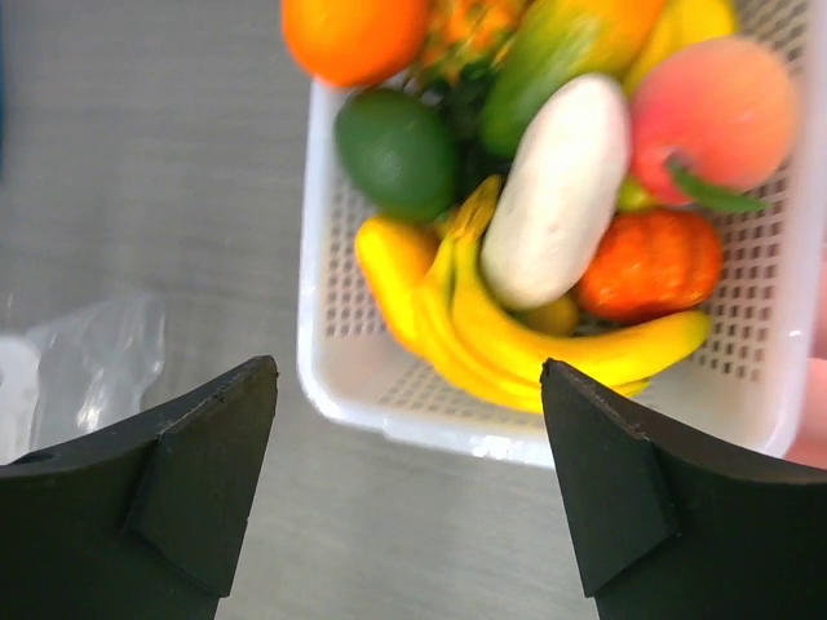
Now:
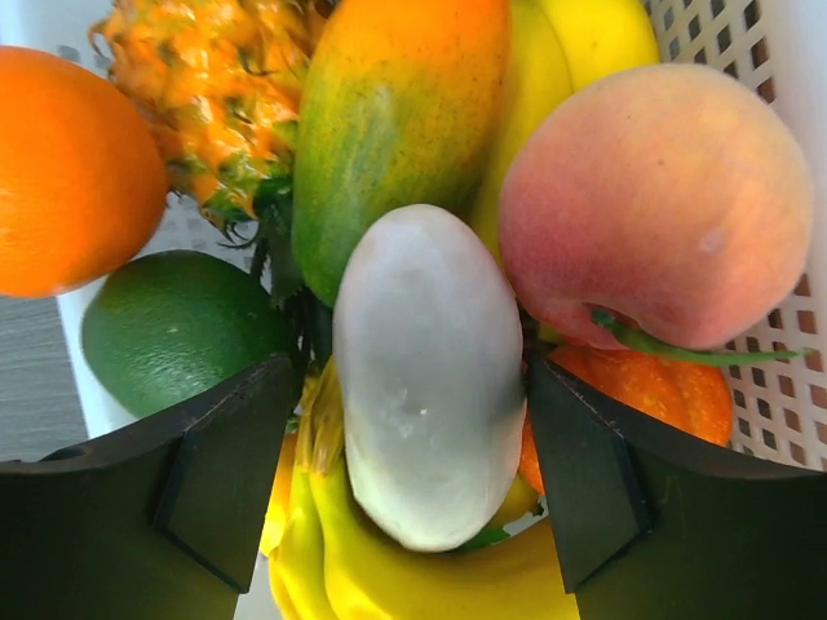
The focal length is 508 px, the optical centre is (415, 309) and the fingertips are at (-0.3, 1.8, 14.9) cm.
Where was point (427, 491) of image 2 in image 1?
[541, 237]
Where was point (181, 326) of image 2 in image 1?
[410, 128]
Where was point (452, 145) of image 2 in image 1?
[616, 56]
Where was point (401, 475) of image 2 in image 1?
[531, 223]
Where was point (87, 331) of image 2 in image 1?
[339, 122]
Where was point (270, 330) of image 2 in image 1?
[447, 156]
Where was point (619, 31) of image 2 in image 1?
[718, 20]
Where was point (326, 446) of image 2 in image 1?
[478, 222]
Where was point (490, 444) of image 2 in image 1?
[586, 222]
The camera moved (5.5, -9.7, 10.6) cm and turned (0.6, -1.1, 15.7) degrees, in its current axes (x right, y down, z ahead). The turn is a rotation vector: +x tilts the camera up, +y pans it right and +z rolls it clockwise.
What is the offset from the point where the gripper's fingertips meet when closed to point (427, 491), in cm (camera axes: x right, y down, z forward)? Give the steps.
Same point in image 1: (541, 237)
Lens distortion: small
Corrected for the turn = (541, 237) rotated by (-0.6, 1.1, -15.7) degrees = (527, 209)
Shift in y = 209 - 491 = -282 px
Pixels from centre = 209 - 309 = -100 px
Depth = (focal length * move down - pixels from centre * move ahead) / shift = (508 * (-9.7) - (-100) * 10.6) / (-282) = (-4927.6 - (-1060)) / (-282) = -3867.6 / (-282) = 13.7 cm
Right of the camera = (x - centre x) * depth / focal length = (427 - 415) * 13.7 / 508 = 0.3 cm
Down from the camera = (y - centre y) * depth / focal length = (491 - 309) * 13.7 / 508 = 4.9 cm
From the fingertips = (right, down, depth) - fingertips = (0.3, 4.9, 13.7) - (-0.3, 1.8, 14.9) = (0.6, 3.1, -1.2) cm
Between the fingers? maybe
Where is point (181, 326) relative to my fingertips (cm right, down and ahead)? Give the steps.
Same point in image 1: (410, 128)
Lens distortion: small
Corrected for the turn = (410, 128) rotated by (-0.6, 1.1, -15.7) degrees = (372, 141)
Shift in x = 372 - 181 = 191 px
Pixels from centre = 372 - 415 = -43 px
Depth = (focal length * move right - pixels from centre * move ahead) / shift = (508 * 5.5 - (-43) * 10.6) / 191 = (2794 - (-455.8)) / 191 = 3249.8 / 191 = 17.0 cm
Right of the camera = (x - centre x) * depth / focal length = (181 - 415) * 17.0 / 508 = -7.8 cm
Down from the camera = (y - centre y) * depth / focal length = (326 - 309) * 17.0 / 508 = 0.6 cm
From the fingertips = (right, down, depth) - fingertips = (-7.8, 0.6, 17.0) - (-0.3, 1.8, 14.9) = (-7.5, -1.2, 2.1) cm
Between the fingers? no
